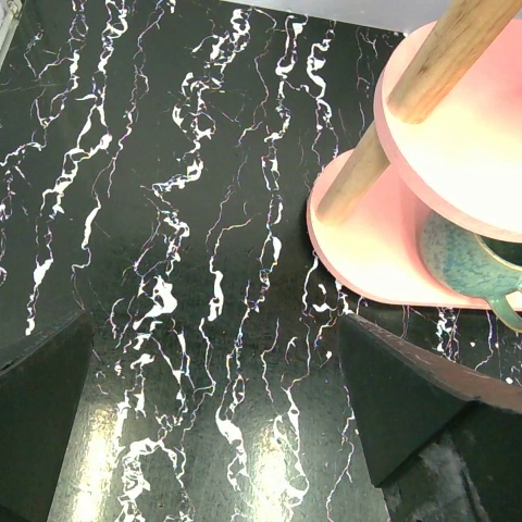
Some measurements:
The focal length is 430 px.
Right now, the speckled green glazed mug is 0.305 meters from the gripper tips.
